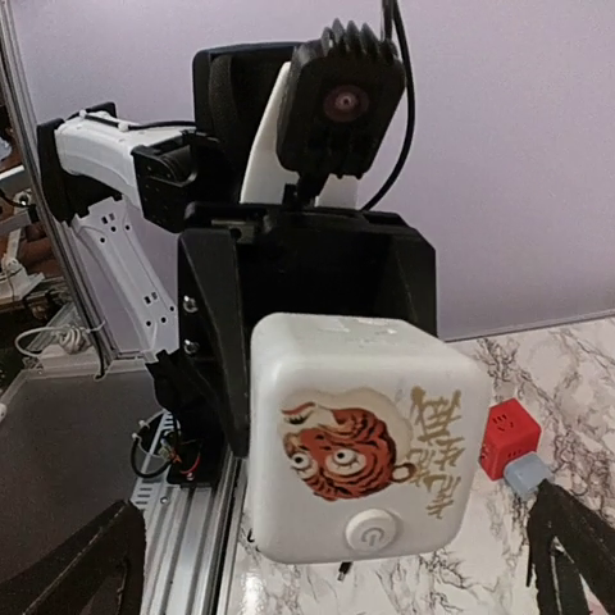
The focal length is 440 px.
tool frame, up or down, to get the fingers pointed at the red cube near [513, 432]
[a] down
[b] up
a
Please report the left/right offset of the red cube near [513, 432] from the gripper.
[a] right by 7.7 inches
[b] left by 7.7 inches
a
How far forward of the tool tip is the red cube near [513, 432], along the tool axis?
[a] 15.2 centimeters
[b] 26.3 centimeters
b
